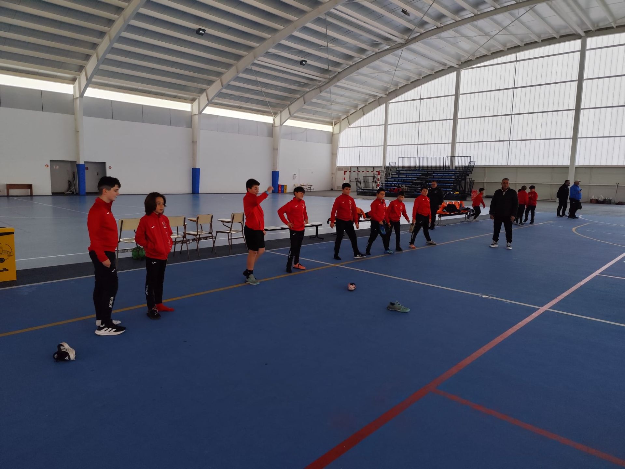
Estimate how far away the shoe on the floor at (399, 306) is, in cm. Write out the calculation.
Edges: (386, 306), (409, 310)
Real size ~ 34.0 cm
Apparent size = sqrt((409 - 386)**2 + (310 - 306)**2) = 23 px
Focal length ~ 410 px
Distance = focal length * real size / apparent size = 410 * 34.0 / 23 = 606.1 cm
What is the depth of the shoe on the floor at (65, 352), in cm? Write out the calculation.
Edges: (52, 355), (75, 355)
Real size ~ 23.3 cm
Apparent size = 75 - 52 = 23 px
Distance = focal length * real size / apparent size = 410 * 23.3 / 23 = 415.3 cm
